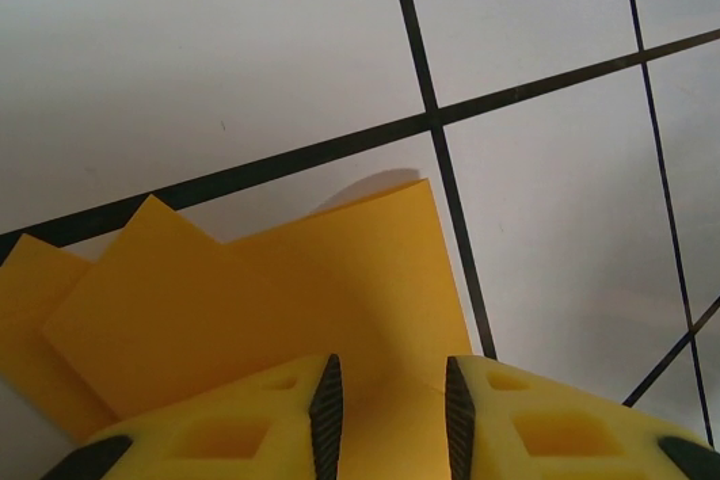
- State whether the orange-yellow paper at (37,275) appears left or right of the gripper. Answer in JSON.
- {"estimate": "left"}
